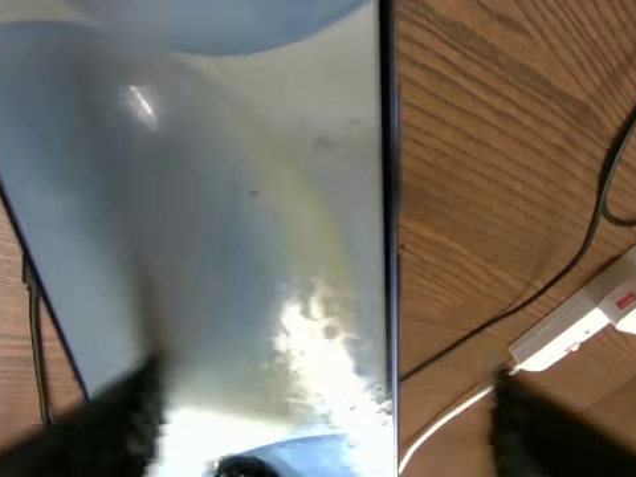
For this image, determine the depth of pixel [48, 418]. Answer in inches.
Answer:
It's roughly 12.5 in from the lens.
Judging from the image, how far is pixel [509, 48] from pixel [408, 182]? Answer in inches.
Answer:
Around 3.5 in, point to point.
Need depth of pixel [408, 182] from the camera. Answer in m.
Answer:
Looks like 0.262 m.
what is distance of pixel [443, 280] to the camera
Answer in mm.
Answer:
342 mm or so.
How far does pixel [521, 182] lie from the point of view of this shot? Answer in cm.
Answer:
29.0 cm or so.
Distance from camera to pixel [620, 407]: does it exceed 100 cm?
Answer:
nope
